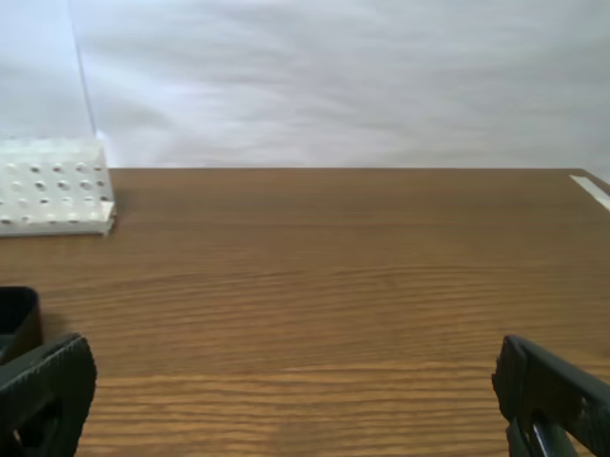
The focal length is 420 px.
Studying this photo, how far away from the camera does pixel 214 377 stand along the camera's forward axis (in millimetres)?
297

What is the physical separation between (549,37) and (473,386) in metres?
0.522

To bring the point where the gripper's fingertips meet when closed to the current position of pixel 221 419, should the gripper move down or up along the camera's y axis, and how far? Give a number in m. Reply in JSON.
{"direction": "down", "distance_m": 0.096}

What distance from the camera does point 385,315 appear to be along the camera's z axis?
366 mm

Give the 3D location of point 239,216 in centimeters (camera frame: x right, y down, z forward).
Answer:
(-7.9, -1.4, 50.2)

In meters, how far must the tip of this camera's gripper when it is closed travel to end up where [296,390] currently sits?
0.213

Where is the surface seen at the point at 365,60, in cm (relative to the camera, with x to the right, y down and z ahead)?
(8.2, -23.0, 57.0)

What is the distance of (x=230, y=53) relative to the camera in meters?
0.544

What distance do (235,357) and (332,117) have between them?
403mm

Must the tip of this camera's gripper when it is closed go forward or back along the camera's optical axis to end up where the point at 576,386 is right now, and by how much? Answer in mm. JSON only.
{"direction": "back", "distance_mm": 25}

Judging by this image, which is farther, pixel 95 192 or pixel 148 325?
pixel 95 192

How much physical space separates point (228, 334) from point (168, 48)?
39.0cm

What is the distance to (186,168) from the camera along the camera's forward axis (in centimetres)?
61.7

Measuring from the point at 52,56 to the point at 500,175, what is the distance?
659 mm

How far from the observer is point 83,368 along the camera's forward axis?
0.093m

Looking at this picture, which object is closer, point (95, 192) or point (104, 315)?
point (104, 315)

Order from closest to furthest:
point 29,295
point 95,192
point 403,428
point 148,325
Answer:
point 403,428, point 29,295, point 148,325, point 95,192

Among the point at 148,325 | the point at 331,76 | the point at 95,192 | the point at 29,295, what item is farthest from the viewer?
the point at 331,76

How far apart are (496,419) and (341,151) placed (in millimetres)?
440

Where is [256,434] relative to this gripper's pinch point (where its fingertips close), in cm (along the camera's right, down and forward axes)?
(-2.9, 10.2, 16.4)

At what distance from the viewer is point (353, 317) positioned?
36.1cm

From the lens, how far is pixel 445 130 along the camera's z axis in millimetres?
641

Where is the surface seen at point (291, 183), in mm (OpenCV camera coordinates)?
(-19, -64, 589)

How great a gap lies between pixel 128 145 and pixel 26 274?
264 millimetres

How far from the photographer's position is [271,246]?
1.474ft

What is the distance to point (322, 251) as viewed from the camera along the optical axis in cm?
44.5

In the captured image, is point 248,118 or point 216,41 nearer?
point 216,41
